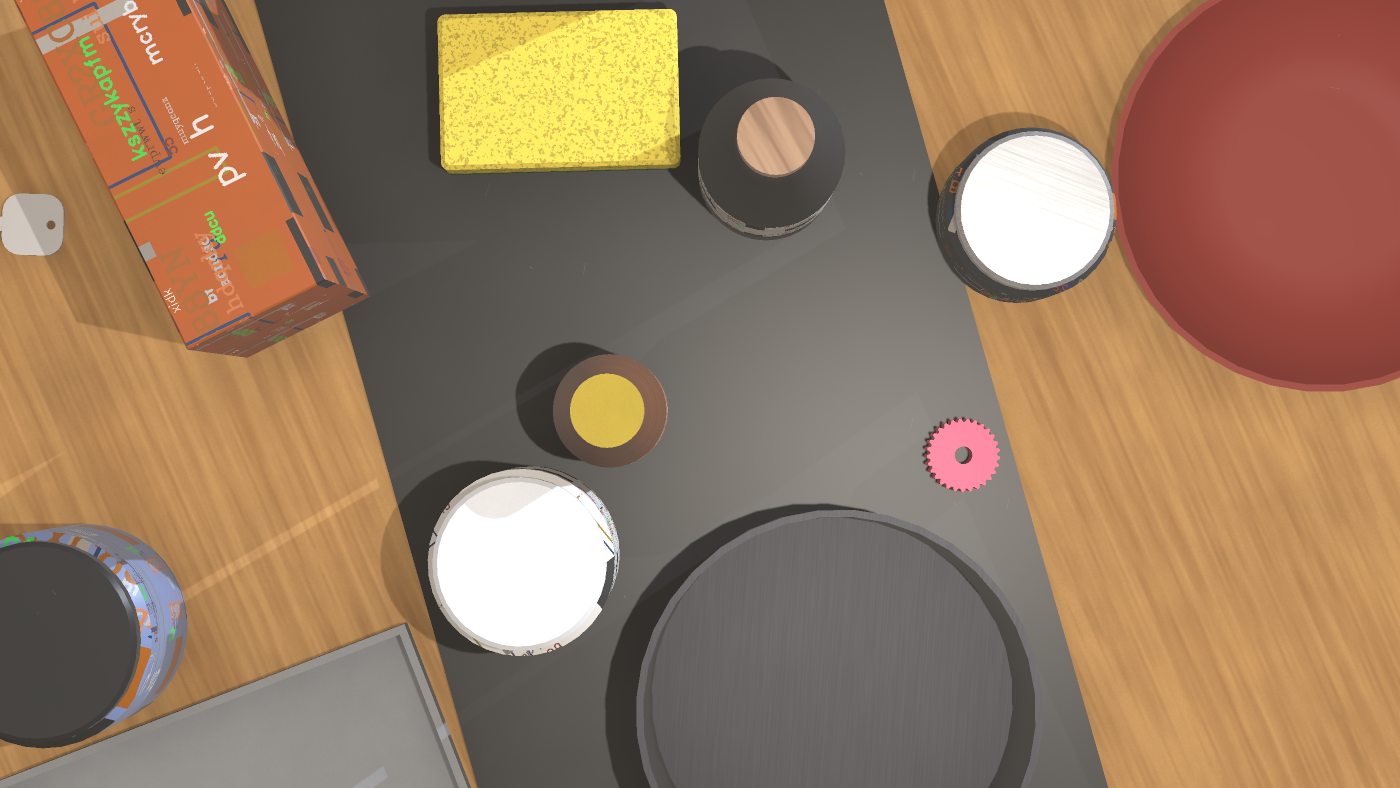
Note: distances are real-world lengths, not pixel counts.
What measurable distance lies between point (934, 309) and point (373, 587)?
10.89 inches

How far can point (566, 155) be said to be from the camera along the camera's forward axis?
5.717ft

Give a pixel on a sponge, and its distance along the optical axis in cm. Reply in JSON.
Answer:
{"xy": [559, 91], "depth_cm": 174.3}

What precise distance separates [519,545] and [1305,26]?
0.423 metres

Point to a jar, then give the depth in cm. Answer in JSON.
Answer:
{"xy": [523, 560], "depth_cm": 164.9}

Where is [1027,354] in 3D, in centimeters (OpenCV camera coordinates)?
(14.5, -1.7, 178.1)

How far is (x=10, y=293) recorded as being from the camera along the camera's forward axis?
1.781 metres

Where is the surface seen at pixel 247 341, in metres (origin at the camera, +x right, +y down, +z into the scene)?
(-0.189, -0.022, 1.682)

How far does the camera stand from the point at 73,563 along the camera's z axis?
163.9cm

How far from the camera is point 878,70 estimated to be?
1779 mm

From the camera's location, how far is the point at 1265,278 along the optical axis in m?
1.777

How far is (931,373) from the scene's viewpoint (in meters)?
1.778

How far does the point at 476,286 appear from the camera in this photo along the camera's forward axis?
1.779 meters

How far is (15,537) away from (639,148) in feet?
1.036

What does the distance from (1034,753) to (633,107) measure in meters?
0.327

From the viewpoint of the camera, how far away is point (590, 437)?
5.345 ft
